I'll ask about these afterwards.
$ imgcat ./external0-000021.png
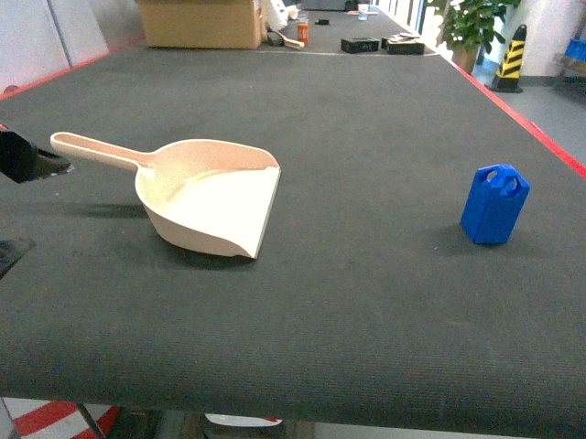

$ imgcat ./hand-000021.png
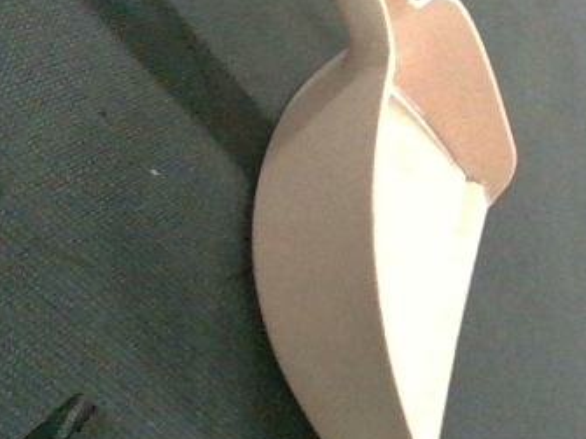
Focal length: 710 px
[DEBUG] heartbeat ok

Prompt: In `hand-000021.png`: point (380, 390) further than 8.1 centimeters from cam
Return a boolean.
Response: true

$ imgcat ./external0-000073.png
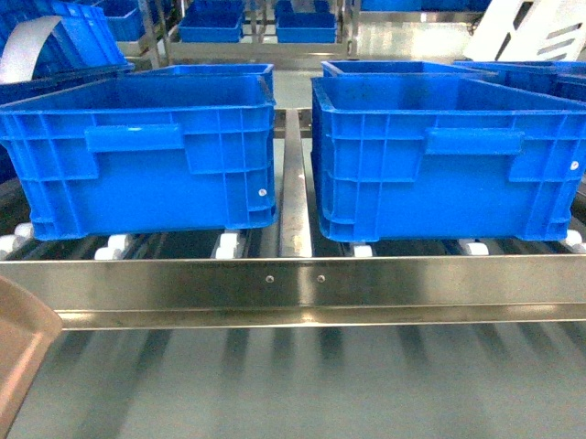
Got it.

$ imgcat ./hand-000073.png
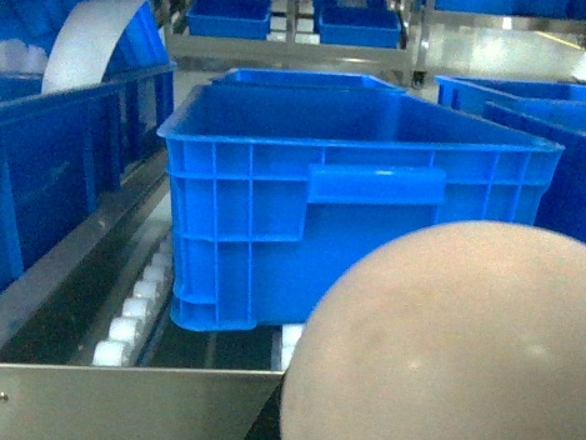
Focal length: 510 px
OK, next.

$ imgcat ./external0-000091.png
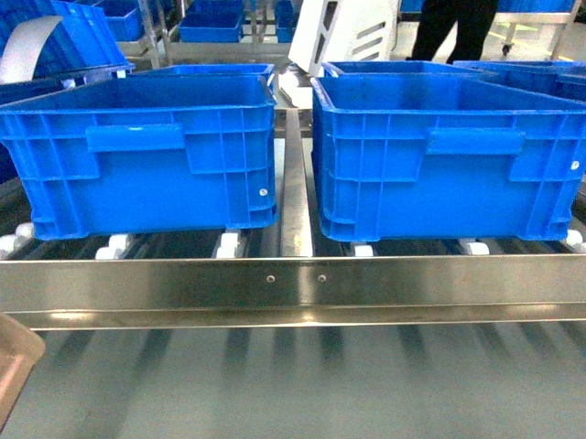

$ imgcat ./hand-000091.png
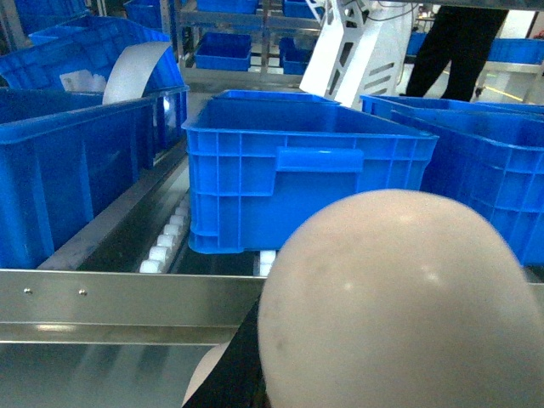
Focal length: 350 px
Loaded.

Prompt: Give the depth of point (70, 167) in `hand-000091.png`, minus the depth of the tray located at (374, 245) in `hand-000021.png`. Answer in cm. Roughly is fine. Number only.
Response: 23

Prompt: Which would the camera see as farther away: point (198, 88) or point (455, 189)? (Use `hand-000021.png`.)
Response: point (455, 189)

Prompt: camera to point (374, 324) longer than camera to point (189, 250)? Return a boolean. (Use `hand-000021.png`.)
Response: false

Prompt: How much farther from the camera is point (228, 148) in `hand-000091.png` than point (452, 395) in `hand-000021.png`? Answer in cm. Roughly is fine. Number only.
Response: 6

